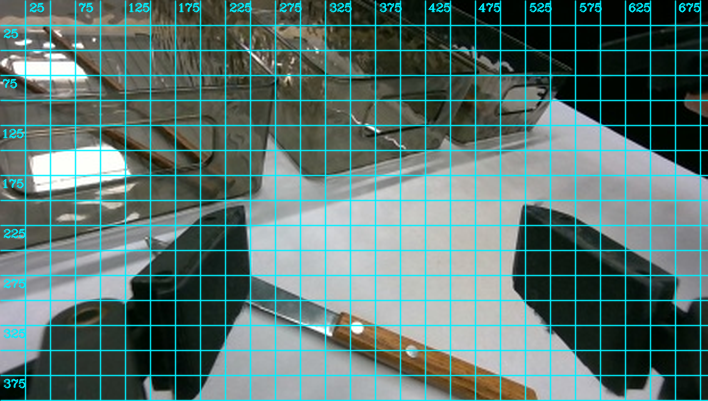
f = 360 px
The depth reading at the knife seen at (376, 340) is 16.4 cm.
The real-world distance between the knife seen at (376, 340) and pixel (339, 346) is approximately 1.8 cm.
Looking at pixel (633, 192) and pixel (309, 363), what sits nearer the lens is pixel (309, 363).
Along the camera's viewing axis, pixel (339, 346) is 16.8 cm out.
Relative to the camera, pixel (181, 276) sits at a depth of 6.6 cm.
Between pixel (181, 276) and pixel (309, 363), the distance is 11.0 cm.
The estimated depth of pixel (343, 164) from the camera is 26.4 cm.
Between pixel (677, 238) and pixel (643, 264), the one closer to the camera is pixel (643, 264).
